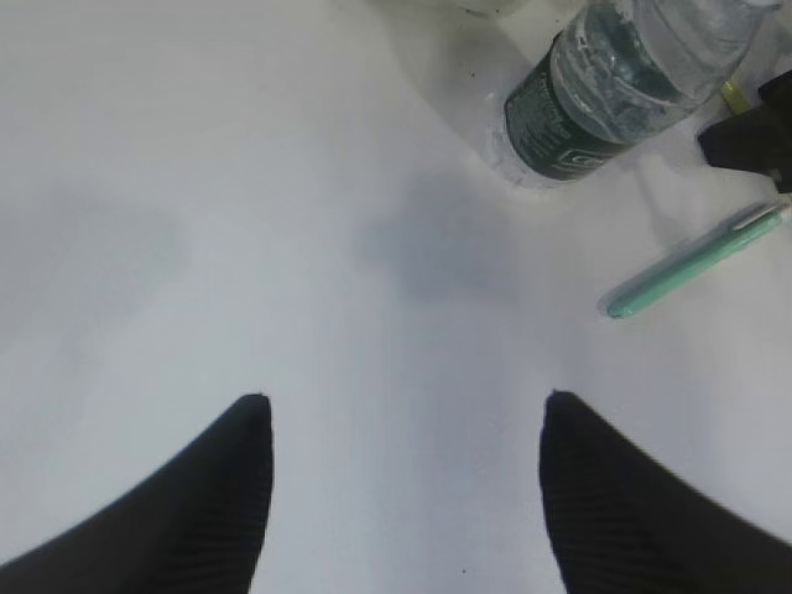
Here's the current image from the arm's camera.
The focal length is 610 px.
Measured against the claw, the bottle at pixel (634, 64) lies right.
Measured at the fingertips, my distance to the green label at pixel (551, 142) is 194mm.
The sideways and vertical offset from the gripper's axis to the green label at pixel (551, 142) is 67mm to the right and 30mm up.
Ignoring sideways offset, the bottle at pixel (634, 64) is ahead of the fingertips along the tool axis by 134mm.
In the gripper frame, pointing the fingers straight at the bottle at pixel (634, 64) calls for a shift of 83mm to the right and 65mm up.
